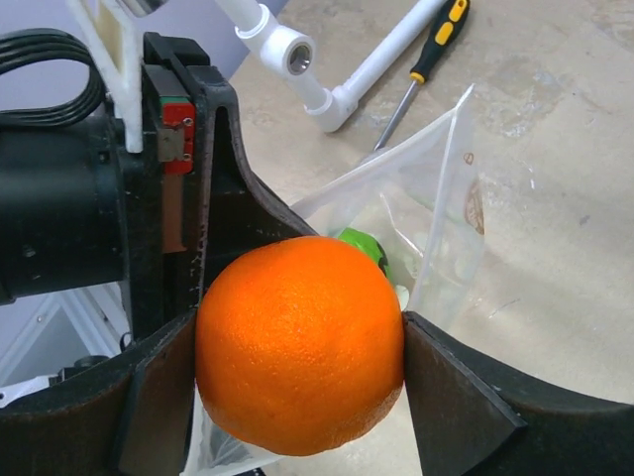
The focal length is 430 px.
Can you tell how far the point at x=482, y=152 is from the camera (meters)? The point at x=482, y=152 sits about 0.424 m away.
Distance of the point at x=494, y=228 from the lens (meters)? Maybe 0.399 m.
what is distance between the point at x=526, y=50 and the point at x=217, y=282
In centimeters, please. The distance is about 43.6 cm.
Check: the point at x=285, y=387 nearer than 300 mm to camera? Yes.
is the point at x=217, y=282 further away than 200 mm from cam No.
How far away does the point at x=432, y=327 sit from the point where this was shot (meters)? It's 0.120 m away.
